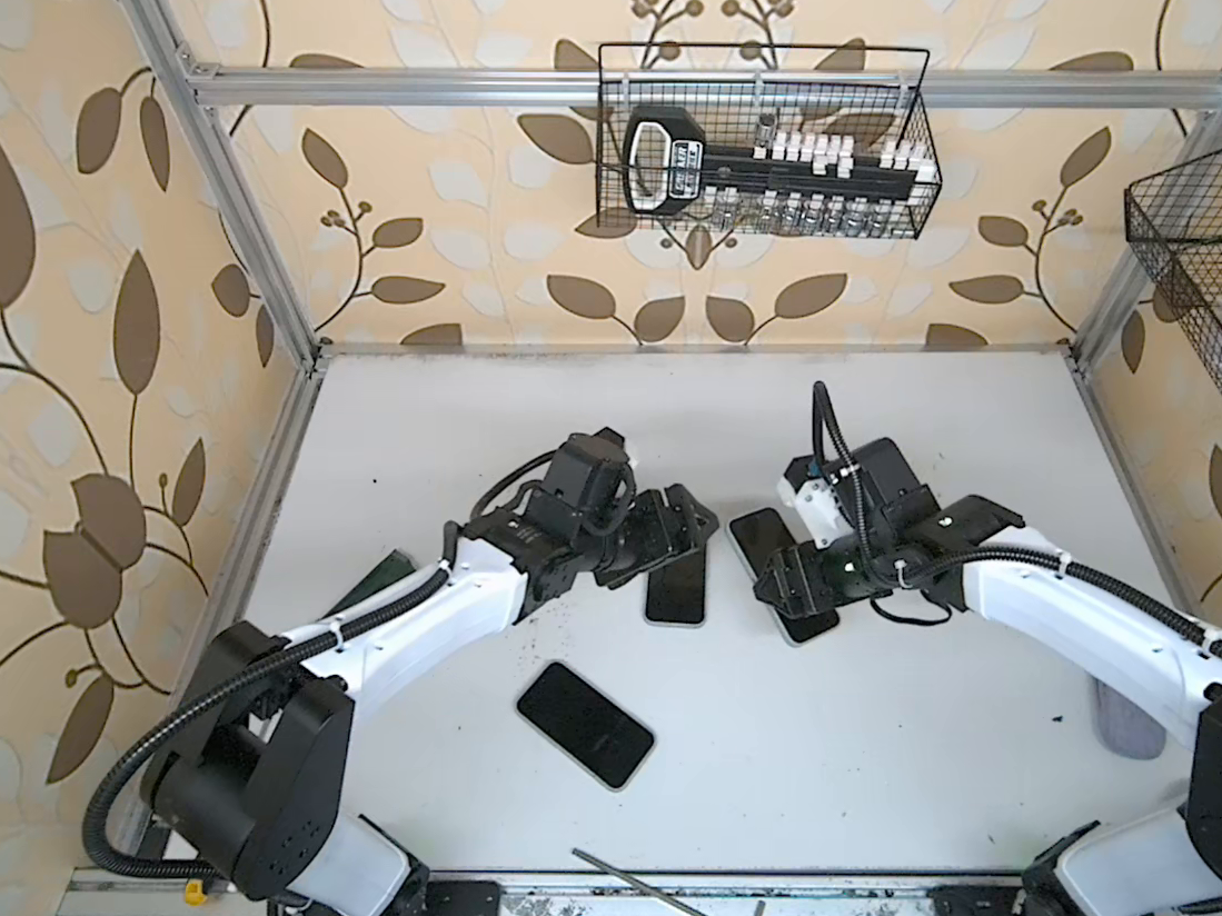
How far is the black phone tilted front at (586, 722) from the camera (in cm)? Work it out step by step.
Edge pixels: (534, 680), (639, 764)
Actual span ≈ 14.3 cm
Span in the image = √((639 - 534)² + (764 - 680)²) = 134 px
Focal length ≈ 820 px
Depth = focal length · actual span / span in the image = 820 · 14.3 / 134 = 87.5 cm
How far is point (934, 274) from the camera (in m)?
1.159
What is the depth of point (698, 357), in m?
1.226
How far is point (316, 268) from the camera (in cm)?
115.9
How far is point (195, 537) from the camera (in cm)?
97.5
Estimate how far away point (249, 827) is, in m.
0.439
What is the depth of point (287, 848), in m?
0.447
